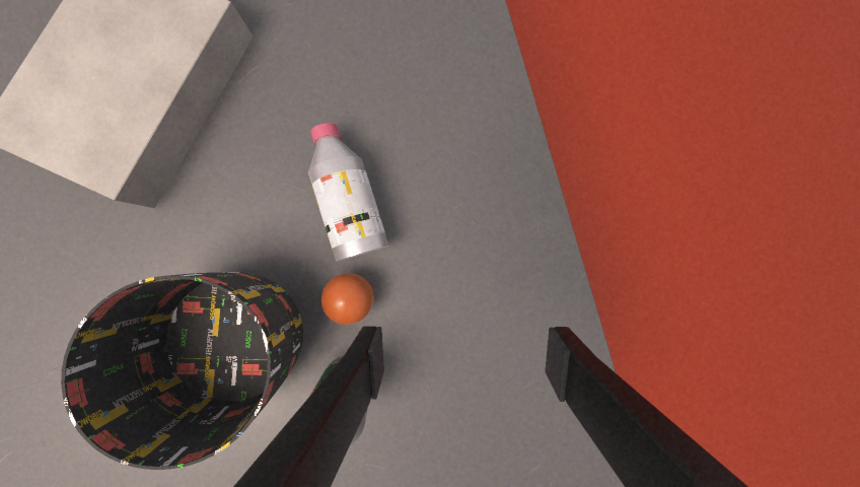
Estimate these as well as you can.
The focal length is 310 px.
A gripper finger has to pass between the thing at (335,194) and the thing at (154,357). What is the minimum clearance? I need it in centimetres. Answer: ~6.9 centimetres
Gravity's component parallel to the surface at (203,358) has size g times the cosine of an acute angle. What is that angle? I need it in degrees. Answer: ~90 degrees
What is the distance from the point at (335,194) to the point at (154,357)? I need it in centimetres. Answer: ~26.0 centimetres
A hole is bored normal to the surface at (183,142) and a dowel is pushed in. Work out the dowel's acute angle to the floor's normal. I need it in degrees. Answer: ~90 degrees
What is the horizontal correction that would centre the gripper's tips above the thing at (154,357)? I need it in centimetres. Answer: ~21.6 centimetres
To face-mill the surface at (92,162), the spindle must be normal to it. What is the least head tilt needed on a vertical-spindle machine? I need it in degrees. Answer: ~0 degrees
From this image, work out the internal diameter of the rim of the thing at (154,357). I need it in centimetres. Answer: ~15.0 centimetres
